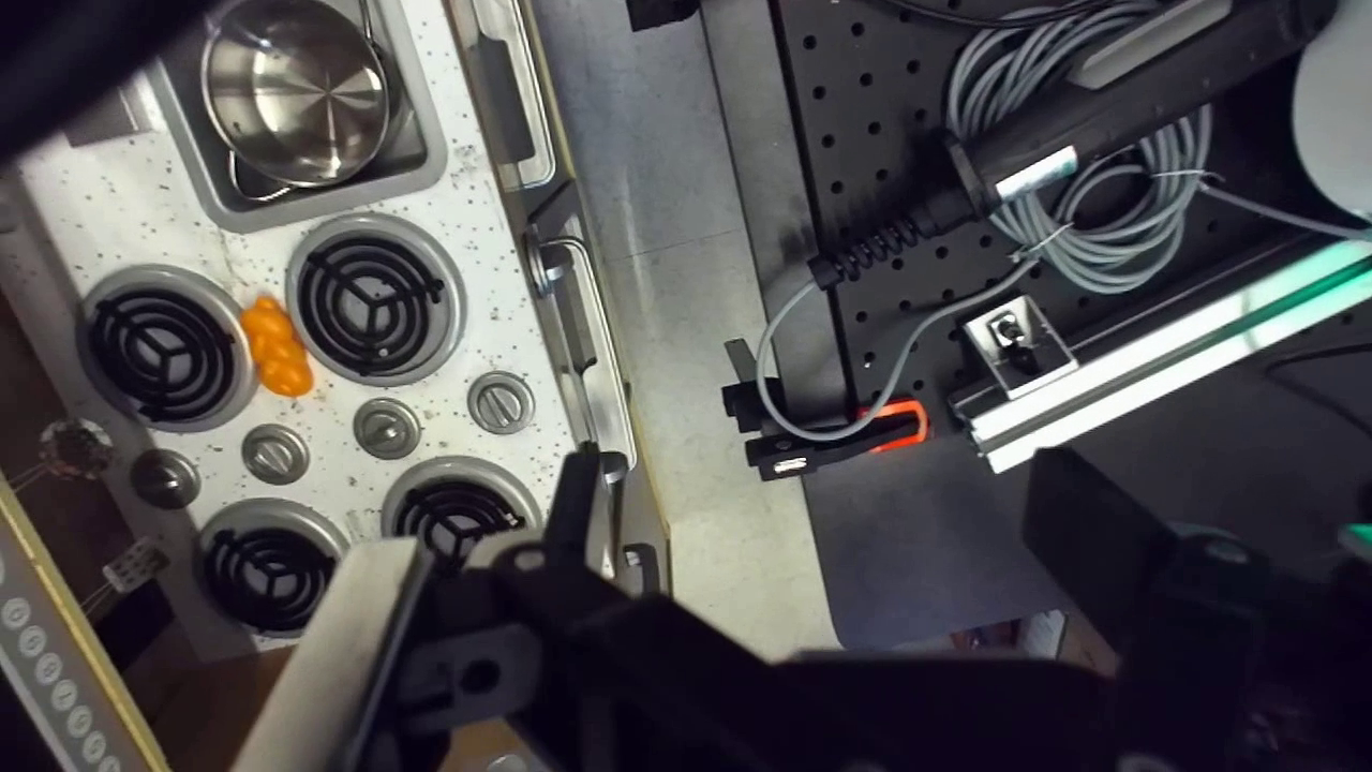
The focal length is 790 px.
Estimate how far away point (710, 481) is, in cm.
126.8
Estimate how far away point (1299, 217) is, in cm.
42.2
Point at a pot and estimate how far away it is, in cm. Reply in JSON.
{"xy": [295, 91], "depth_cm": 55.3}
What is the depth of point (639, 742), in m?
0.099
